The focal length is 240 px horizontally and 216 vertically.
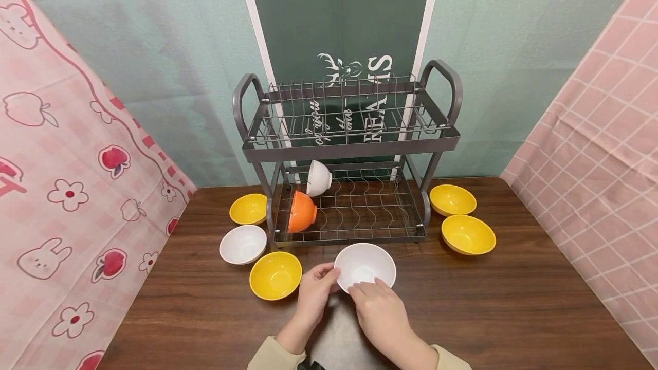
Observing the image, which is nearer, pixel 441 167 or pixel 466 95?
pixel 466 95

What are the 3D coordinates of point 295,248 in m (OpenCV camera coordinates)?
(-0.072, 0.179, 0.606)

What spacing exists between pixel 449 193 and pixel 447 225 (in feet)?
0.37

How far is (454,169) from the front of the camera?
73.1 centimetres

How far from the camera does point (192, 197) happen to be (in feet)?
2.53

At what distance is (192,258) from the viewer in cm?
60.5

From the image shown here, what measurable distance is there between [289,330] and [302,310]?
0.116ft

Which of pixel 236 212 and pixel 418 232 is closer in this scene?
pixel 418 232

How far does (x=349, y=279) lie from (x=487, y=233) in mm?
339

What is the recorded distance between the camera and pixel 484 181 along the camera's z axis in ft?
2.43

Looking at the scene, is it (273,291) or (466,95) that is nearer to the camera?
(273,291)

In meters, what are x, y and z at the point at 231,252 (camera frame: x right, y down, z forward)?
(-0.215, 0.173, 0.549)

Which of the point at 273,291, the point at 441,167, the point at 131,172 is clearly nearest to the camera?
the point at 273,291

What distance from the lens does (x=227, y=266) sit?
586 millimetres

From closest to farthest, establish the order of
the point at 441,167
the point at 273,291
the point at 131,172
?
the point at 273,291 < the point at 131,172 < the point at 441,167

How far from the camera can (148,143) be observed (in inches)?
23.98

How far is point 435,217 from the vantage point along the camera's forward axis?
63.7cm

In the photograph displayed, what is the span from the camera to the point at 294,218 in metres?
0.53

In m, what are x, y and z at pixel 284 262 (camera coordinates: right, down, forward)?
(-0.086, 0.185, 0.516)

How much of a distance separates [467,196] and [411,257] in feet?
0.76

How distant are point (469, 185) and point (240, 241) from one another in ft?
2.29

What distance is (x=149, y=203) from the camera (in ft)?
1.95

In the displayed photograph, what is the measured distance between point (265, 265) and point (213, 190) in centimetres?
41.8
